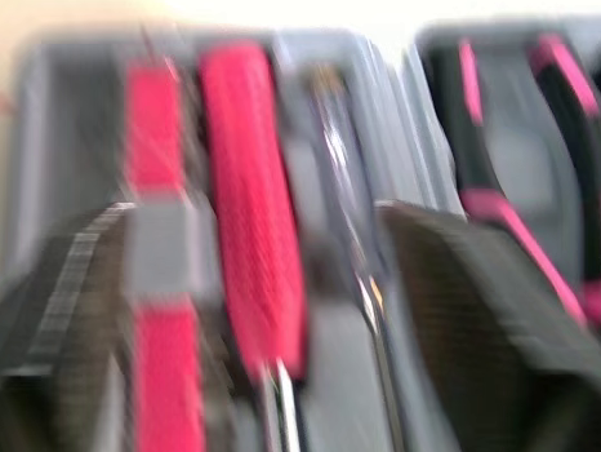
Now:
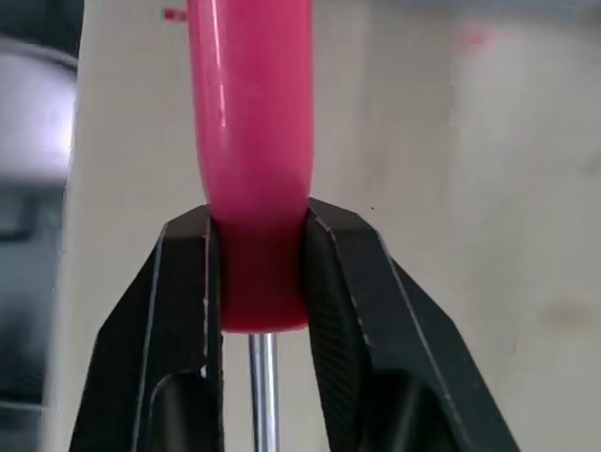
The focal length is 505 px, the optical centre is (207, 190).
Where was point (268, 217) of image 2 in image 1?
moved
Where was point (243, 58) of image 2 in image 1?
moved
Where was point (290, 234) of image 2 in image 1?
moved
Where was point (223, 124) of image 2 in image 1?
moved
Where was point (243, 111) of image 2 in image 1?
moved
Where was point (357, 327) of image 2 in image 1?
on the gripper
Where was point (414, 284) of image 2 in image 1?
on the gripper
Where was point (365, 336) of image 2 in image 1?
on the gripper
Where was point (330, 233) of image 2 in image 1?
on the gripper
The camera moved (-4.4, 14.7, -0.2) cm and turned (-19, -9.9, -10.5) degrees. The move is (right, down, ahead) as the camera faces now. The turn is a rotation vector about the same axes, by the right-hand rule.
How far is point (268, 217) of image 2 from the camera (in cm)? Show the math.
Same point in image 1: it moved, so can't triangulate
Depth: about 8.4 cm
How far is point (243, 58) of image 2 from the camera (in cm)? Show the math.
Same point in image 1: it moved, so can't triangulate
Depth: about 8.2 cm
